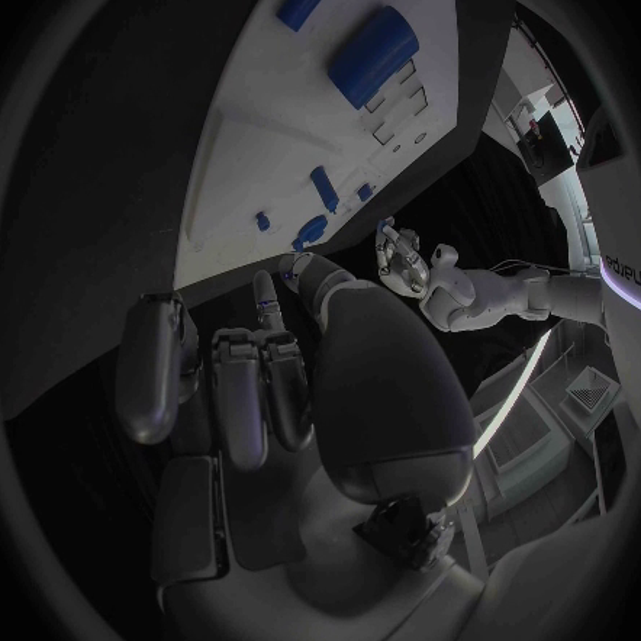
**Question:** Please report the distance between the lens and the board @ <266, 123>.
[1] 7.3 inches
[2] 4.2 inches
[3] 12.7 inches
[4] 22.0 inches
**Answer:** [2] 4.2 inches

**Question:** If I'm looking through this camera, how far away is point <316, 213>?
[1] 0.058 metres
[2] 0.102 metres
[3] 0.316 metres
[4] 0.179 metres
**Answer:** [3] 0.316 metres

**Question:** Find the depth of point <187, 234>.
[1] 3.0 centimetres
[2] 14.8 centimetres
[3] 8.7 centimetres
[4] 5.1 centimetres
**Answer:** [2] 14.8 centimetres

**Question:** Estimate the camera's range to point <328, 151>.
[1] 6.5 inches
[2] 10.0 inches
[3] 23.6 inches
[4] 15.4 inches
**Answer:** [1] 6.5 inches

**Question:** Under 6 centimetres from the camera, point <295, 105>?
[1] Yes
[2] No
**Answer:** [2] No

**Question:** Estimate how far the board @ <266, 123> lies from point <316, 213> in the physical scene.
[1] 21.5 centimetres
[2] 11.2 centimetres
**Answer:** [1] 21.5 centimetres

